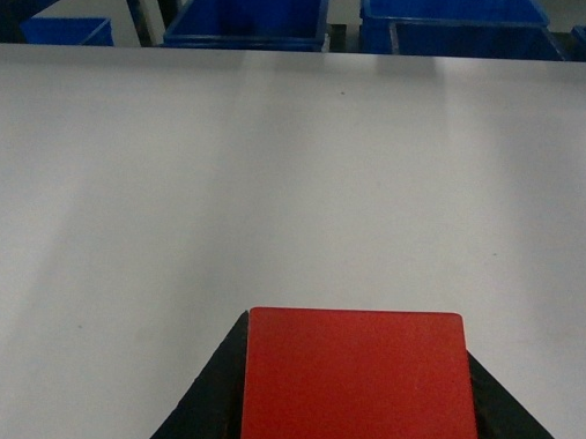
distance from camera to the spot at pixel (338,406) ... 6.8 centimeters.
dist the spot at pixel (325,229) to the spot at pixel (338,406) ... 27.0 centimeters.
viewer distance to the spot at pixel (238,164) ... 37.9 centimeters.
depth of the spot at pixel (325,229) ... 33.7 centimeters.
the spot at pixel (175,233) distance from viewpoint ... 33.9 centimeters.
camera-to-spot at pixel (192,170) distance ... 37.8 centimeters.
distant one of the spot at pixel (450,140), the spot at pixel (578,351) ... The spot at pixel (450,140).
